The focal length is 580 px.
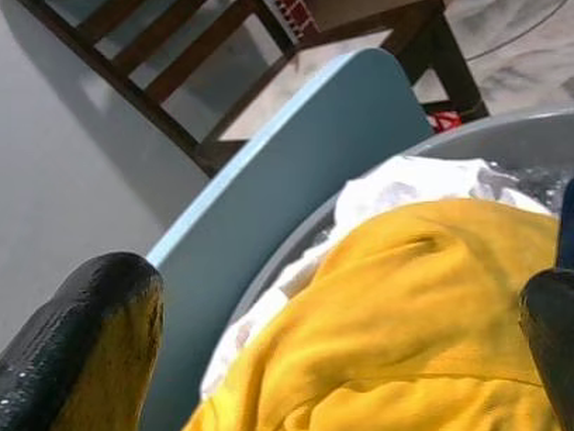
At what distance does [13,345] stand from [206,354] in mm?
336

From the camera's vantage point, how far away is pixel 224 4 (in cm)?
126.7

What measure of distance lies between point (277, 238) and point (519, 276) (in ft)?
0.705

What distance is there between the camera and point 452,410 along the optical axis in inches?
8.19

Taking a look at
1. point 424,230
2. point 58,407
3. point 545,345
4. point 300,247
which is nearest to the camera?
point 58,407

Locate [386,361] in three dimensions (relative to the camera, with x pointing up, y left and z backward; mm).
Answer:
(-63, -42, -237)

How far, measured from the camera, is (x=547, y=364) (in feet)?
0.301

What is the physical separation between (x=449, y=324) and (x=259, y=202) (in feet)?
0.695

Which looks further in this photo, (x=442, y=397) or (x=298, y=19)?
(x=298, y=19)

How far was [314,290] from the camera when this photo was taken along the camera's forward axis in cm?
27.5

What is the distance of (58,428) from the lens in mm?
62

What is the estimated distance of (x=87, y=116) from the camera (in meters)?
1.122

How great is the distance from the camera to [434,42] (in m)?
0.968

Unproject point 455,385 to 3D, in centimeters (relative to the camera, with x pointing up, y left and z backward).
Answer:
(-6.7, -6.6, -21.6)

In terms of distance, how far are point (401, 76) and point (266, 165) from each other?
0.150 metres

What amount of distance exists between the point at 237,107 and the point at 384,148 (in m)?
0.778

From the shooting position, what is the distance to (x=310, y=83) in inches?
18.00

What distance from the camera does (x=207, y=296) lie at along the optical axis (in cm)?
39.6

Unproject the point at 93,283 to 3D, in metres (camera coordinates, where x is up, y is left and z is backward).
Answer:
(-0.010, 0.029, -0.085)

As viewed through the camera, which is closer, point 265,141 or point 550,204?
point 550,204

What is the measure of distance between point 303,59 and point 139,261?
1126 millimetres

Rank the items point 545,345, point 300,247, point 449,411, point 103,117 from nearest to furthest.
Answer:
1. point 545,345
2. point 449,411
3. point 300,247
4. point 103,117

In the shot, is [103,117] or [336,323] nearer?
[336,323]
